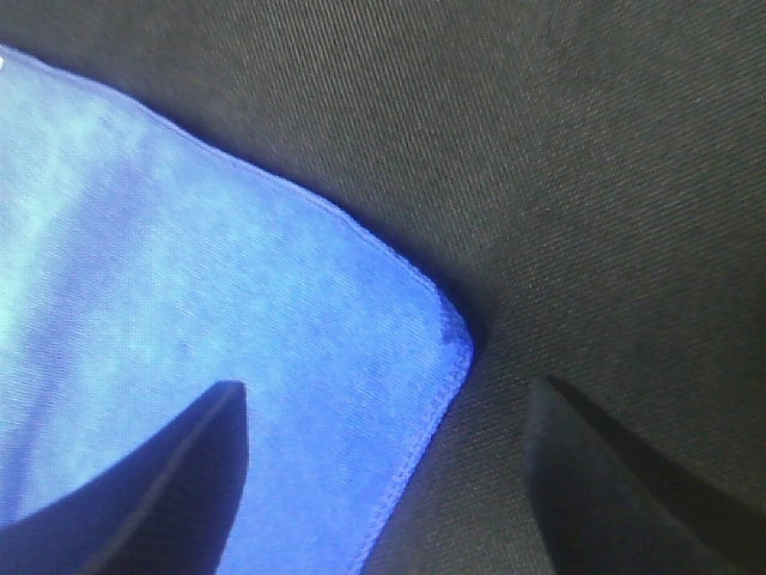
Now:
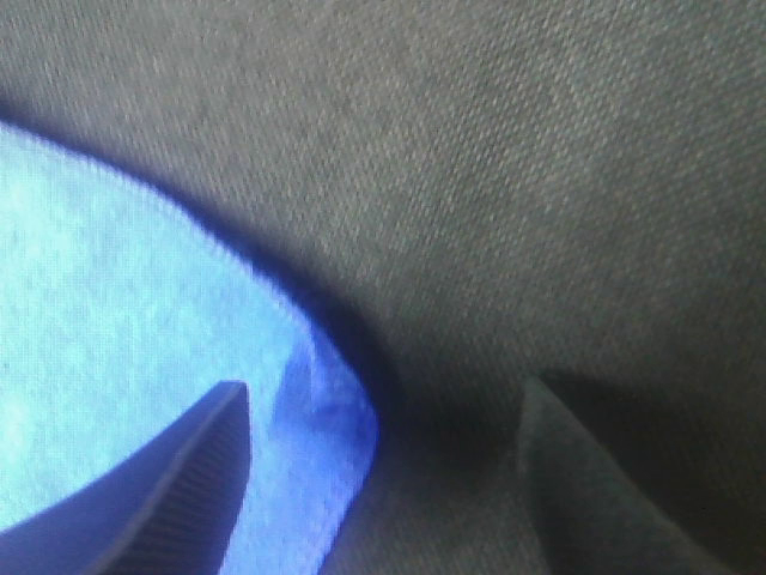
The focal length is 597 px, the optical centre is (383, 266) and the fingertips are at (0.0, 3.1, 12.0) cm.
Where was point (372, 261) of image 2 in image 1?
[469, 250]
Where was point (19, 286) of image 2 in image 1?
[221, 259]
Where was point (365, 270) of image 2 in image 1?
[464, 255]
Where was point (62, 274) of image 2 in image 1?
[253, 252]
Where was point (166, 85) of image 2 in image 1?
[332, 131]
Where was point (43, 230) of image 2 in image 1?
[241, 222]
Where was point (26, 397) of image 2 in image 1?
[221, 332]
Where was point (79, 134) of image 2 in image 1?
[268, 160]
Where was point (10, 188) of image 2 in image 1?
[218, 193]
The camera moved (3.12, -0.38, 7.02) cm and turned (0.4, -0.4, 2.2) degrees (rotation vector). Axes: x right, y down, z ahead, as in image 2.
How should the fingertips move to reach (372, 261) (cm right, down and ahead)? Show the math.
In image 1: (469, 250)
Lens distortion: small
Corrected for the turn = (469, 250) rotated by (-0.4, 0.4, -2.2) degrees = (473, 251)
Shift in x = 473 - 372 = 101 px
Pixels from centre = 473 - 383 = 90 px
Depth = (focal length · move right - pixels from centre · move ahead) / shift = (597 · 3.12 - 90 · 7.02) / 101 = (1862.64 - 631.8) / 101 = 1230.84 / 101 = 12.2 cm
Right of the camera = (x - centre x) · depth / focal length = (372 - 383) · 12.2 / 597 = -0.2 cm
Down from the camera = (y - centre y) · depth / focal length = (261 - 266) · 12.2 / 597 = -0.1 cm
Offset = (right, down, depth) - fingertips = (-0.2, -0.1, 12.2) - (0.0, 3.1, 12.0) = (-0.2, -3.2, 0.2) cm
Between the fingers? no
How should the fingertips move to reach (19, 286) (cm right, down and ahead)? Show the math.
In image 1: (221, 259)
Lens distortion: small
Corrected for the turn = (221, 259) rotated by (-0.4, 0.4, -2.2) degrees = (225, 269)
Shift in x = 225 - 19 = 206 px
Pixels from centre = 225 - 383 = -158 px
Depth = (focal length · move right - pixels from centre · move ahead) / shift = (597 · 3.12 - (-158) · 7.02) / 206 = (1862.64 - (-1109.16)) / 206 = 2971.8 / 206 = 14.4 cm
Right of the camera ≈ -8.6 cm
Down from the camera ≈ 0.5 cm
Offset = (right, down, depth) - fingertips = (-8.6, 0.5, 14.4) - (0.0, 3.1, 12.0) = (-8.6, -2.6, 2.4) cm
Between the fingers? no
